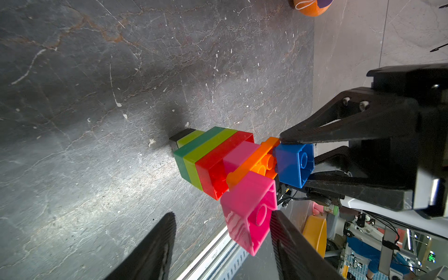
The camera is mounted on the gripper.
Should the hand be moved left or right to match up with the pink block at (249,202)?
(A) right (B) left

(A)

